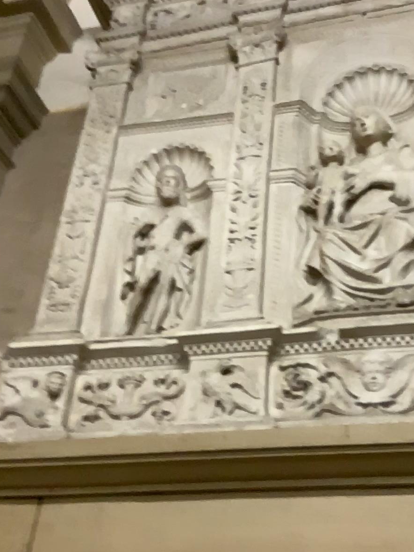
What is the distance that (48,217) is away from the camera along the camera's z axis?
9.38ft

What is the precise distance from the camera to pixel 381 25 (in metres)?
2.67

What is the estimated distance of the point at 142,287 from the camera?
2336 mm

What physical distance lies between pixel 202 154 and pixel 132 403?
0.94 meters

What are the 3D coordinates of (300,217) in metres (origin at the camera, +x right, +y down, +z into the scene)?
(0.28, -0.18, 2.28)

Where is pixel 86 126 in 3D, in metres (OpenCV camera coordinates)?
(-0.43, -0.54, 2.77)

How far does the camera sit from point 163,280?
7.61 feet

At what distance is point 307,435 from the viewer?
1708mm

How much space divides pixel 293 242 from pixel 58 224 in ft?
2.81

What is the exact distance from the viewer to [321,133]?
8.11ft

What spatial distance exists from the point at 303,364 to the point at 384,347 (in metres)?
0.21

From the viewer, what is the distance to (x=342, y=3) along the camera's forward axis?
109 inches

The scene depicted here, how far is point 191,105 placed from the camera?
8.96 feet

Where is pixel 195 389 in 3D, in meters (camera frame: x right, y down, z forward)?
(-0.03, 0.30, 2.00)

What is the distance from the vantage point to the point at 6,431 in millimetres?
2034
